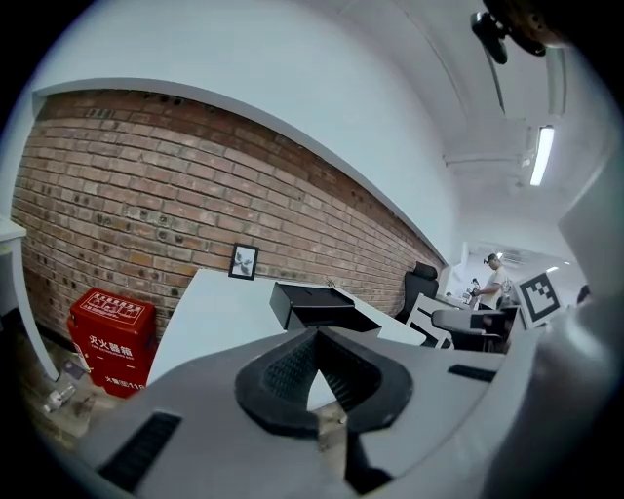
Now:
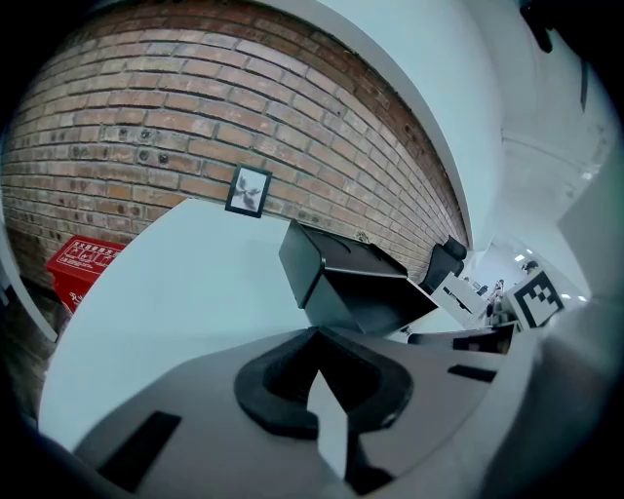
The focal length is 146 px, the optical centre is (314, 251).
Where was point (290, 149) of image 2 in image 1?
[269, 230]
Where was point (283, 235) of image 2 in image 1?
[271, 290]
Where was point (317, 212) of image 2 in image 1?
[294, 270]
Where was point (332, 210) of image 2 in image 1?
[305, 266]
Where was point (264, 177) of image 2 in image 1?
[254, 251]
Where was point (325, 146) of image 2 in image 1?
[293, 223]
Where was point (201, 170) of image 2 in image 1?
[208, 248]
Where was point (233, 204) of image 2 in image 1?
[233, 272]
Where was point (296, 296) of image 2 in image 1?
[282, 324]
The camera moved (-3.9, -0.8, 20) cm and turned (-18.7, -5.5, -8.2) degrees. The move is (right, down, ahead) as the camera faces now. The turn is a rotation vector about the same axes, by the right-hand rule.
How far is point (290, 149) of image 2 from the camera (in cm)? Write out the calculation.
In image 1: (269, 230)
Lens distortion: too large to triangulate
Estimated depth ≈ 41.2 cm
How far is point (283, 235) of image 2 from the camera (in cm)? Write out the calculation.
In image 1: (271, 290)
Lens distortion: small
Without the rotation = (271, 290) rotated by (18.7, 5.5, 8.2) degrees = (285, 236)
Disparity in x = 285 − 283 = 2 px, too small to triangulate
Estimated depth ≈ 39.7 cm
